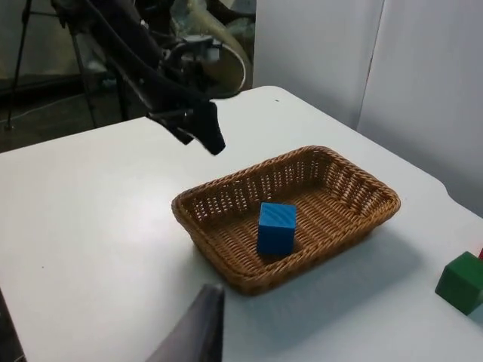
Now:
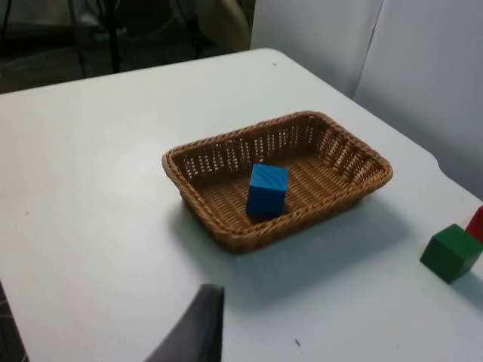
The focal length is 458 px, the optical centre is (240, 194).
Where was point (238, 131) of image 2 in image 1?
[245, 171]
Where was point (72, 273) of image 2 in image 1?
[88, 325]
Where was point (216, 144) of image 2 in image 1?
[224, 185]
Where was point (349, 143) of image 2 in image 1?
[355, 175]
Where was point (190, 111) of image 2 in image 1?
[197, 153]
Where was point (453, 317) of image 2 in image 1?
[474, 348]
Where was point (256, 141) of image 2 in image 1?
[262, 179]
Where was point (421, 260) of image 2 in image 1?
[436, 291]
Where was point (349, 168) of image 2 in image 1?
[356, 200]
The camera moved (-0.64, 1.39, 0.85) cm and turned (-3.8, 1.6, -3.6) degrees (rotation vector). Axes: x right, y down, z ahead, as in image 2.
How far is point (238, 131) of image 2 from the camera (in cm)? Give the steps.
In image 1: (245, 171)
Lens distortion: small
With the camera's turn undone = (245, 171) rotated by (3.8, -1.6, 3.6) degrees = (235, 140)
Parallax in y = 140 − 131 = 9 px, too small to triangulate
Estimated depth ≈ 70.0 cm
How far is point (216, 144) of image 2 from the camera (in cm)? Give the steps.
In image 1: (224, 185)
Lens distortion: small
With the camera's turn undone = (224, 185) rotated by (3.8, -1.6, 3.6) degrees = (213, 153)
Parallax in y = 153 − 144 = 9 px, too small to triangulate
Estimated depth ≈ 67.7 cm
